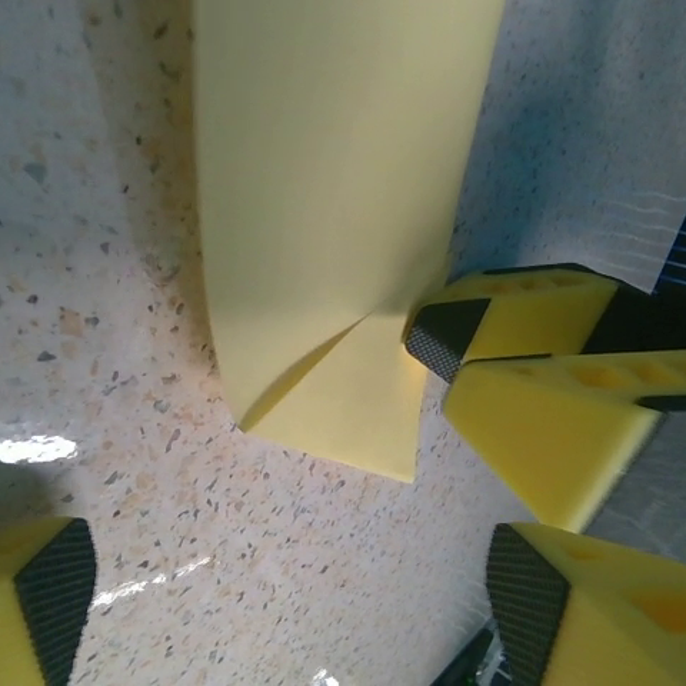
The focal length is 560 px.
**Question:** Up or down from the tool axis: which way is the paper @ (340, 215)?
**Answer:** In the gripper frame, the vertical direction toward the paper @ (340, 215) is up.

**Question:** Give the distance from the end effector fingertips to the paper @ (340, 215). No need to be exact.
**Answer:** Measured from the fingertips, the paper @ (340, 215) is 7 cm away.

